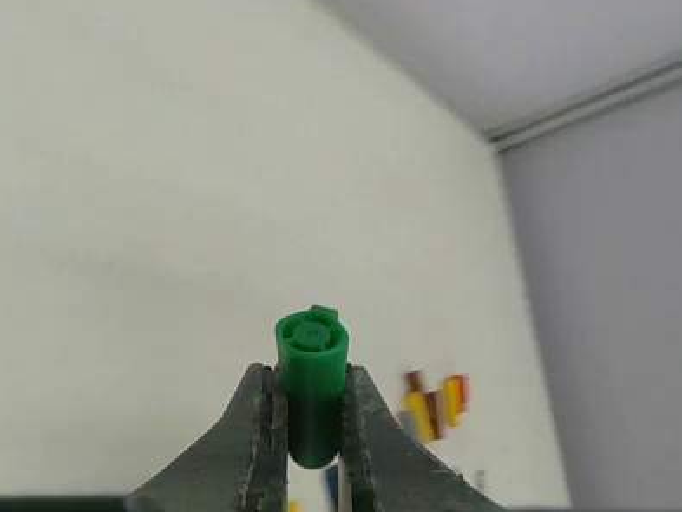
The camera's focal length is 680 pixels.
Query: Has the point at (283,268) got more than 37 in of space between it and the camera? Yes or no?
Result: no
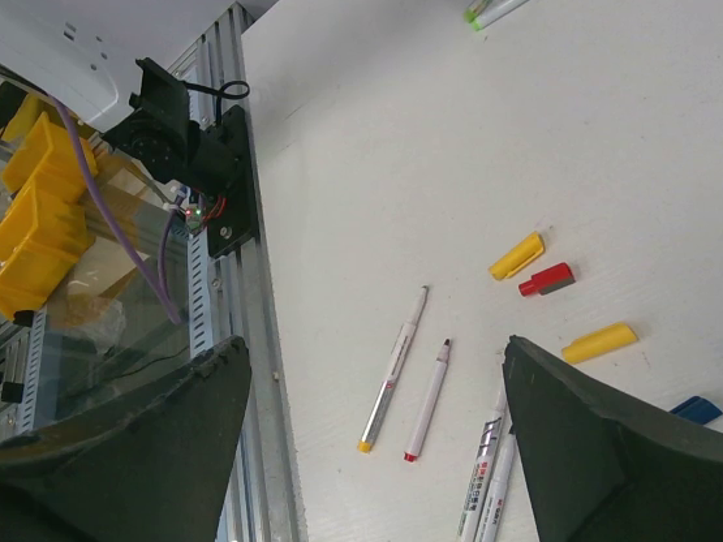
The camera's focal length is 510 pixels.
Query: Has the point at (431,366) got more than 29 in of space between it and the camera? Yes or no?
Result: no
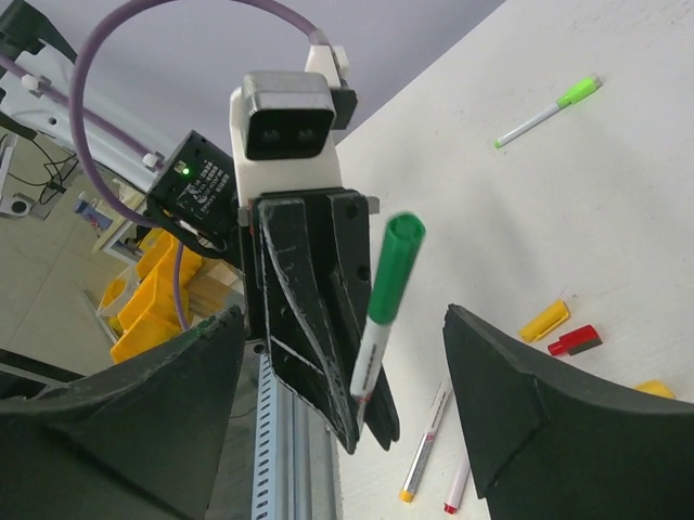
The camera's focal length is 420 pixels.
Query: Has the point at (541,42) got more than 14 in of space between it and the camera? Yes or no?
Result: yes
